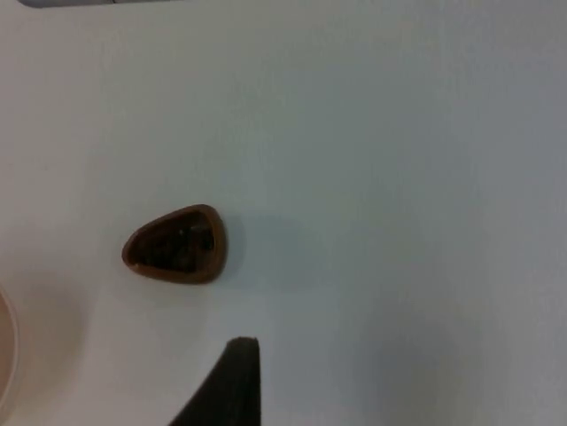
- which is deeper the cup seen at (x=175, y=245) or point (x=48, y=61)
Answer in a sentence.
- Of the cup seen at (x=175, y=245) and point (x=48, y=61), the one with the larger depth is point (x=48, y=61).
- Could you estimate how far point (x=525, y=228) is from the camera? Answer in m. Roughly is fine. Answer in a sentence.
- The range from the camera to point (x=525, y=228) is 0.47 meters.
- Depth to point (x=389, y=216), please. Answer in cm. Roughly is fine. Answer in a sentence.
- Relative to the camera, point (x=389, y=216) sits at a depth of 49 centimeters.
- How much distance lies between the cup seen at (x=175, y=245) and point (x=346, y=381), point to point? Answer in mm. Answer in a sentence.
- A straight line from the cup seen at (x=175, y=245) to point (x=346, y=381) would be 195 millimeters long.
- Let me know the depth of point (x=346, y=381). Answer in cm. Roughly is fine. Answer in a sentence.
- Along the camera's viewing axis, point (x=346, y=381) is 44 centimeters out.
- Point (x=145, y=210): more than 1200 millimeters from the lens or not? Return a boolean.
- False
